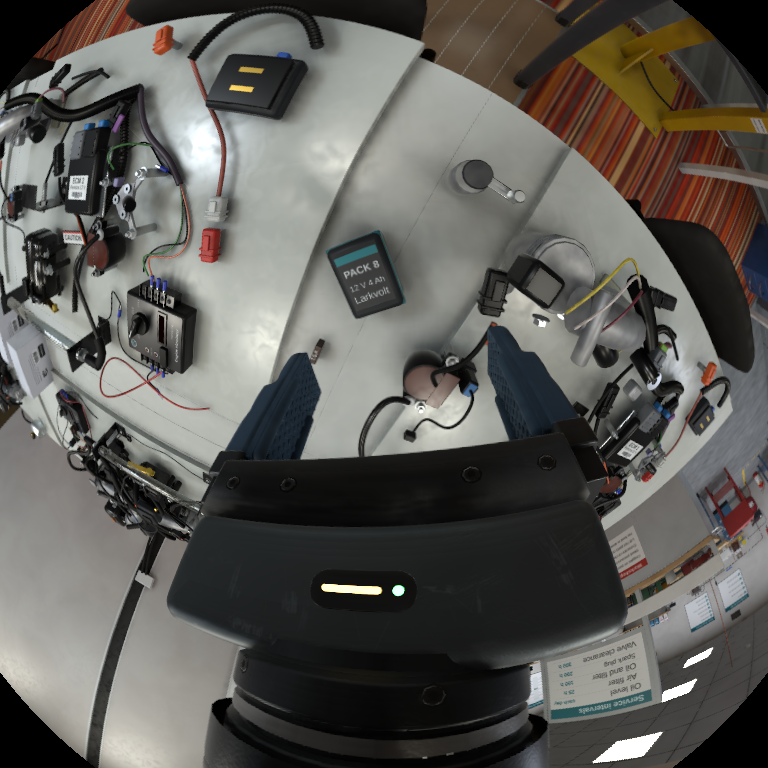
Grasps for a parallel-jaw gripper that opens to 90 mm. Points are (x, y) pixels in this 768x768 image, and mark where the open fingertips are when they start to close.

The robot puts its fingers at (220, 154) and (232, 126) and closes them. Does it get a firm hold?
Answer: No

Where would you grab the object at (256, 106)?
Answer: [[214, 149], [238, 131]]

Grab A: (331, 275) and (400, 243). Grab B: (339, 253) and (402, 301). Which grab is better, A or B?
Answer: A

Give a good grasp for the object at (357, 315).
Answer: [[336, 284], [403, 259]]

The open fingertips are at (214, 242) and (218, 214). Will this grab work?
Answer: No

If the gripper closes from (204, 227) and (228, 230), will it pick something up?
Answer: Yes

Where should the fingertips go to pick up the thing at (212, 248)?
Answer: [[197, 238], [234, 248]]

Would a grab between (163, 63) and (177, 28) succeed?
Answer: Yes

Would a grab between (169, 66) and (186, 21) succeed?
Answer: Yes

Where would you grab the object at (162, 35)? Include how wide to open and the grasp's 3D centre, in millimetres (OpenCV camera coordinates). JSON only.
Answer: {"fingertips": [[167, 61], [179, 27]], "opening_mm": 60, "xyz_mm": [-263, -424, 96]}

